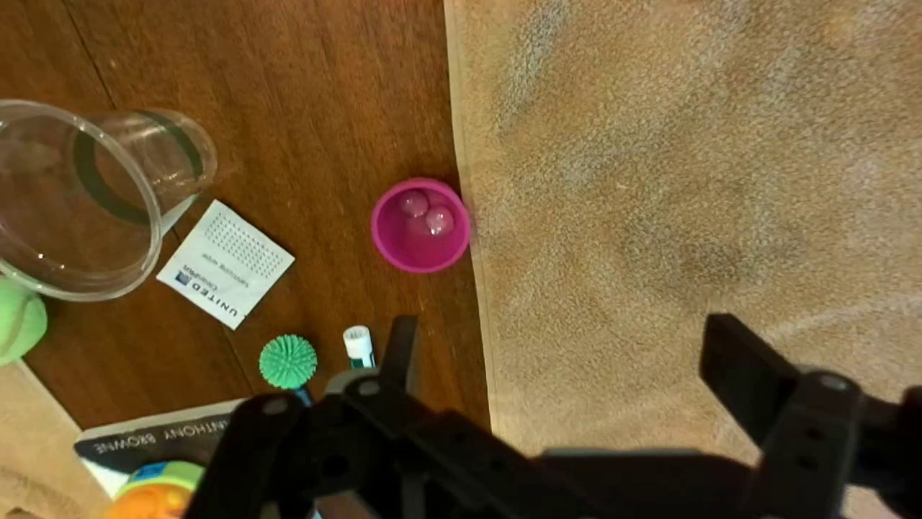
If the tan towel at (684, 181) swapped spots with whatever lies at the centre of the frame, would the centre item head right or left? right
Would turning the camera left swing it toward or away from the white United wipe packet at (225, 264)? toward
